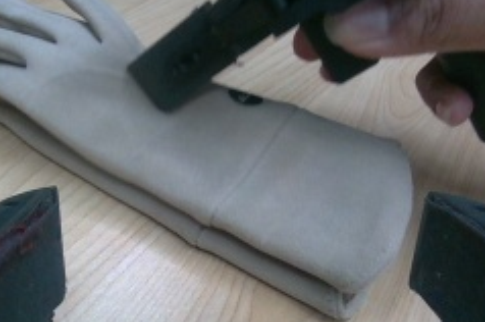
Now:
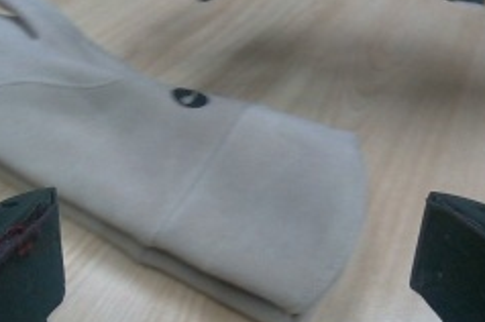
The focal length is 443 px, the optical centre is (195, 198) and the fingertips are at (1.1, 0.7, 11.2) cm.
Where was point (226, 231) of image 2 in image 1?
[281, 214]
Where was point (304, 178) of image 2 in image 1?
[353, 172]
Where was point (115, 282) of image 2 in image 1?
[167, 262]
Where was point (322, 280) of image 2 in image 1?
[377, 261]
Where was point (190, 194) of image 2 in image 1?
[246, 180]
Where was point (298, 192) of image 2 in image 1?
[348, 184]
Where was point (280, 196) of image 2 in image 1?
[330, 187]
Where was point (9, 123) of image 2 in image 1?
[72, 108]
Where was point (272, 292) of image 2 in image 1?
[326, 270]
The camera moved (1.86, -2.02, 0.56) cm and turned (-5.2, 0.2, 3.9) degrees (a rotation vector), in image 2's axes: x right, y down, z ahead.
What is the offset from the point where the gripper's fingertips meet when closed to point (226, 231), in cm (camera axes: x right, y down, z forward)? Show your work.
In image 1: (281, 214)
Lens distortion: small
Corrected for the turn = (281, 214) rotated by (5.2, -0.2, -3.9) degrees = (279, 168)
Disparity in y = 168 - 231 = -63 px
Pixels from centre = 168 - 198 = -30 px
Depth = (focal length * move down - pixels from centre * move ahead) / disparity = (443 * (-2.02) - (-30) * 0.56) / (-63) = (-894.86 - (-16.8)) / (-63) = -878.06 / (-63) = 13.9 cm
Right of the camera = (x - centre x) * depth / focal length = (226 - 195) * 13.9 / 443 = 1.0 cm
Down from the camera = (y - centre y) * depth / focal length = (231 - 198) * 13.9 / 443 = 1.0 cm
From the fingertips = (right, down, depth) - fingertips = (1.0, 1.0, 13.9) - (1.1, 0.7, 11.2) = (-0.1, 0.3, 2.7) cm
Would the fingertips close on that exact spot? no
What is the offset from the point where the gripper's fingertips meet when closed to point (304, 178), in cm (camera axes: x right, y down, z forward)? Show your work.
In image 1: (353, 172)
Lens distortion: small
Corrected for the turn = (353, 172) rotated by (5.2, -0.2, -3.9) degrees = (349, 121)
Disparity in y = 121 - 178 = -57 px
Pixels from centre = 121 - 198 = -77 px
Depth = (focal length * move down - pixels from centre * move ahead) / disparity = (443 * (-2.02) - (-77) * 0.56) / (-57) = (-894.86 - (-43.12)) / (-57) = -851.74 / (-57) = 14.9 cm
Right of the camera = (x - centre x) * depth / focal length = (304 - 195) * 14.9 / 443 = 3.7 cm
Down from the camera = (y - centre y) * depth / focal length = (178 - 198) * 14.9 / 443 = -0.7 cm
From the fingertips = (right, down, depth) - fingertips = (3.7, -0.7, 14.9) - (1.1, 0.7, 11.2) = (2.6, -1.4, 3.7) cm
Would the fingertips close on that exact spot? no
